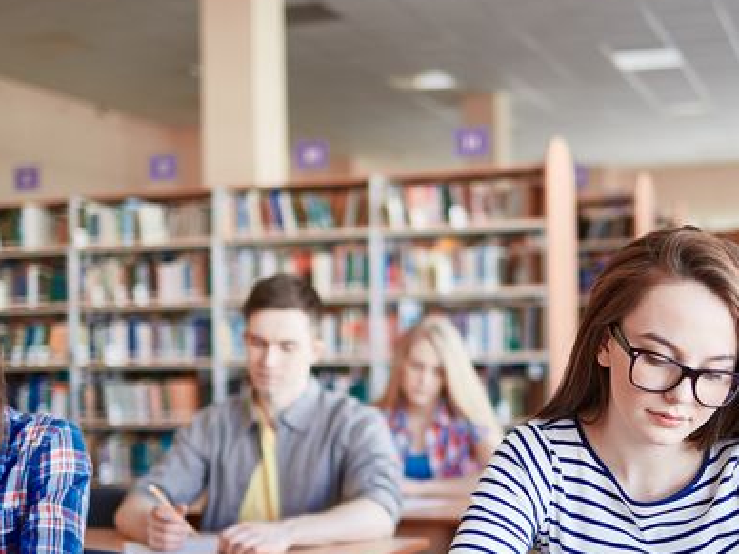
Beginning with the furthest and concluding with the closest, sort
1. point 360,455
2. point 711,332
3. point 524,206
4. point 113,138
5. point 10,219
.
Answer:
point 113,138, point 10,219, point 524,206, point 360,455, point 711,332

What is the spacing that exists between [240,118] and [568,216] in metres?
2.11

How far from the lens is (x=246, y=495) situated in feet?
10.8

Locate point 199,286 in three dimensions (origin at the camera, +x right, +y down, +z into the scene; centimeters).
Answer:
(-102, 6, 717)

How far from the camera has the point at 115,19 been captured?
8.83 meters

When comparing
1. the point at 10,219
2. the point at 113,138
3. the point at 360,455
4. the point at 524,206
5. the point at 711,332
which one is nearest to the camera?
the point at 711,332

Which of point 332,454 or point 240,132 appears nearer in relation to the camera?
point 332,454

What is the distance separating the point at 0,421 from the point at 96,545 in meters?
1.03

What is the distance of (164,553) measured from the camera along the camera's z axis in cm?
286

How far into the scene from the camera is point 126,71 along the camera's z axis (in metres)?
10.4

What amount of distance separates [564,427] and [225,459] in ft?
5.76

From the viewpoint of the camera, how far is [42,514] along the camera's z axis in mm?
2030

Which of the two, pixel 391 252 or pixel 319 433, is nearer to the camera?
pixel 319 433

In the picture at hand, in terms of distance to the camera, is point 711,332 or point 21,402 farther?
point 21,402

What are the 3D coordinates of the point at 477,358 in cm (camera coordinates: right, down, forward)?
(61, 47, 669)

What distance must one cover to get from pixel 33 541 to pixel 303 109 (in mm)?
10383

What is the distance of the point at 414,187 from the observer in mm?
6890

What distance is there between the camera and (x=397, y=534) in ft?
12.0

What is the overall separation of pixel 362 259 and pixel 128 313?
1.66m

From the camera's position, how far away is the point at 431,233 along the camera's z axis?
22.0ft

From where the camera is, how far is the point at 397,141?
14.2 meters

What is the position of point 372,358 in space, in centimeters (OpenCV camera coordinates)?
(2, 47, 675)

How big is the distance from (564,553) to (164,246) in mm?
5756
